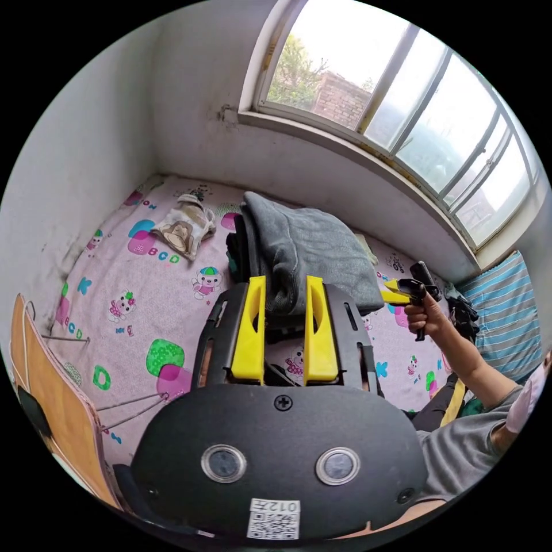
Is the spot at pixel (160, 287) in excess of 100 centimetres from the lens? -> no
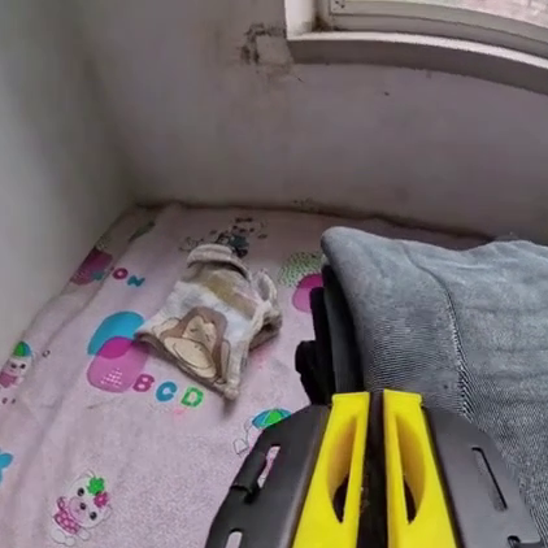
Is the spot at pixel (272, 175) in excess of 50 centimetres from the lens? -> yes
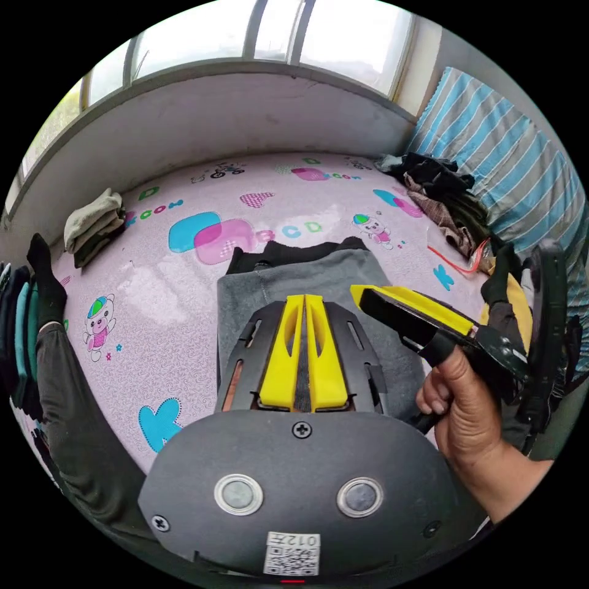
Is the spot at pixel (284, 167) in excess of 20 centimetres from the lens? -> yes
